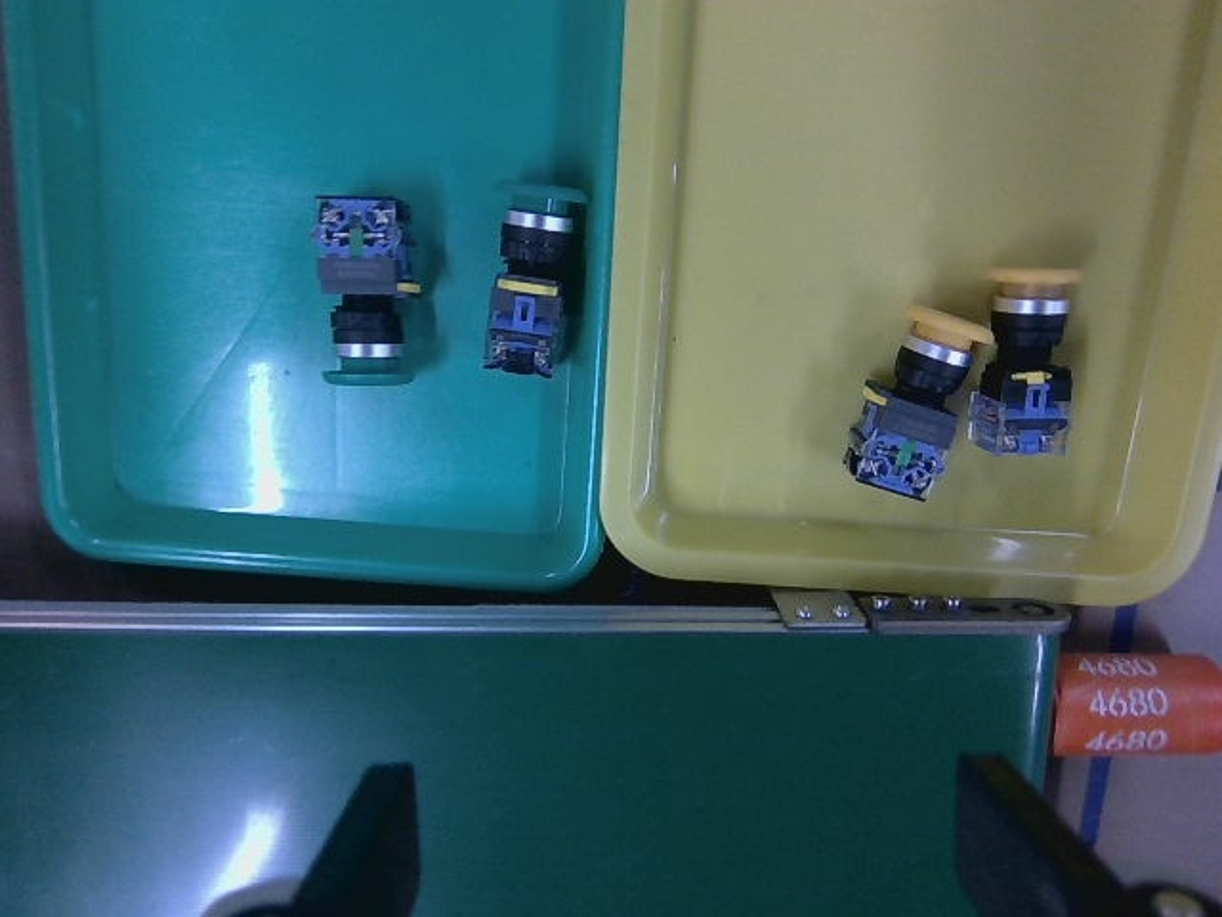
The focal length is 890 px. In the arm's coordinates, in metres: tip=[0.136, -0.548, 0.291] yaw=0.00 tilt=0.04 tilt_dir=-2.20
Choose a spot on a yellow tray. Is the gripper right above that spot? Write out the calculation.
Yellow tray: pixel (833, 161)
Going straight down, the gripper lands at: (654, 505)
Error right in the picture ≈ 0.086 m
Error up in the picture ≈ 0.155 m
Picture right, in the arm's axes = (cos(yaw), sin(yaw)) = (cos(0.00), sin(0.00)) = (1.000, 0.000)
Picture up, in the arm's axes = (-sin(yaw), cos(yaw)) = (0.000, 1.000)
Move = error right × picture right + error up × picture up = 0.086 × (1.000, 0.000) + 0.155 × (0.000, 1.000) = (0.086, 0.155) m
Goal = tip + move = (0.136, -0.548) + (0.086, 0.155) = (0.222, -0.393) m
Length of the move = √(0.086² + 0.155²) = 0.177 m
Lined up (within 0.02 m)? 0.177 ≥ 0.02, so no
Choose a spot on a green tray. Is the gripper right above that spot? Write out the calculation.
Green tray: pixel (184, 128)
Going straight down, the gripper lands at: (654, 505)
Error right in the picture ≈ -0.214 m
Error up in the picture ≈ 0.179 m
Picture right, in the arm's axes = (cos(yaw), sin(yaw)) = (cos(0.00), sin(0.00)) = (1.000, 0.000)
Picture up, in the arm's axes = (-sin(yaw), cos(yaw)) = (0.000, 1.000)
Move = error right × picture right + error up × picture up = -0.214 × (1.000, 0.000) + 0.179 × (0.000, 1.000) = (-0.214, 0.179) m
Goal = tip + move = (0.136, -0.548) + (-0.214, 0.179) = (-0.078, -0.369) m
Length of the move = √((-0.214)² + 0.179²) = 0.279 m
Lined up (within 0.02 m)? 0.279 ≥ 0.02, so no
